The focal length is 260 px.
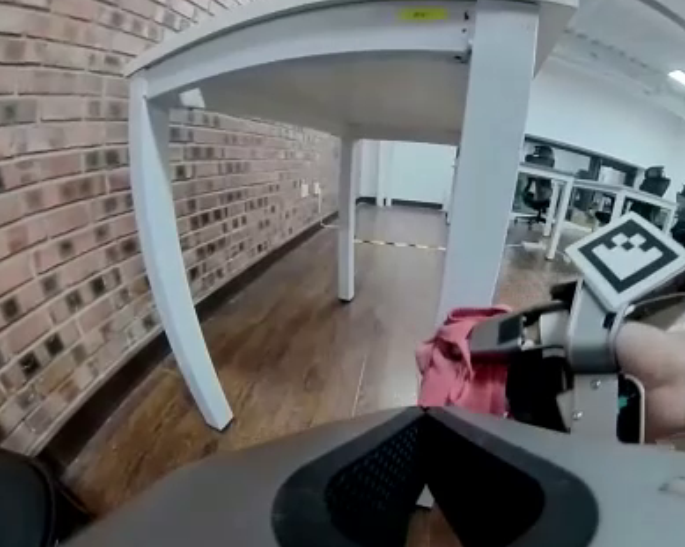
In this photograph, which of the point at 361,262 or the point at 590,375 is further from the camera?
the point at 361,262

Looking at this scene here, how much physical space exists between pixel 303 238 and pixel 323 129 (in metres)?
1.278

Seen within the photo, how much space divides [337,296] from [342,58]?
1047 mm

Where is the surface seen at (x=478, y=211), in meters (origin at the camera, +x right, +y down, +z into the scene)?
(0.119, -0.057, 0.214)

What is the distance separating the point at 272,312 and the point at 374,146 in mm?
3302

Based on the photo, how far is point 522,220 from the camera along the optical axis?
3.057 meters

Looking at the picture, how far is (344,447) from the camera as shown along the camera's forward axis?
0.246ft

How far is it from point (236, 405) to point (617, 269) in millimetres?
812

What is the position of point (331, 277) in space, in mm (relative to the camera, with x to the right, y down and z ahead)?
(-58, 19, 1468)

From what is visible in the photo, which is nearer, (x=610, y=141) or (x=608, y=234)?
(x=608, y=234)

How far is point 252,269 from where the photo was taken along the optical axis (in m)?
1.413

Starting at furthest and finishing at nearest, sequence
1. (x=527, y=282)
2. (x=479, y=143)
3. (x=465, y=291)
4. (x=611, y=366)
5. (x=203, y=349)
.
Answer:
1. (x=527, y=282)
2. (x=203, y=349)
3. (x=465, y=291)
4. (x=479, y=143)
5. (x=611, y=366)

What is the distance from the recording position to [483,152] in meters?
0.197

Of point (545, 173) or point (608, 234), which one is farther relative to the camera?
point (545, 173)

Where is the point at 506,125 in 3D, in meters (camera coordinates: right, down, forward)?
(0.131, -0.130, 0.181)

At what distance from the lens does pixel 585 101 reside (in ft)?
7.221

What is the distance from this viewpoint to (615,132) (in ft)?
7.057

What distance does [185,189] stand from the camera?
0.902 meters

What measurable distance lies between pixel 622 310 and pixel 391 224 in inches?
105.58

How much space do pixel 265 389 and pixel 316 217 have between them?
1.753m

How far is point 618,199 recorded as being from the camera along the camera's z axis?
1281 mm

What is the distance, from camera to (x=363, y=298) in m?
1.239

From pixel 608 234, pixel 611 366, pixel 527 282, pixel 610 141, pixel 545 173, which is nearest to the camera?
pixel 611 366
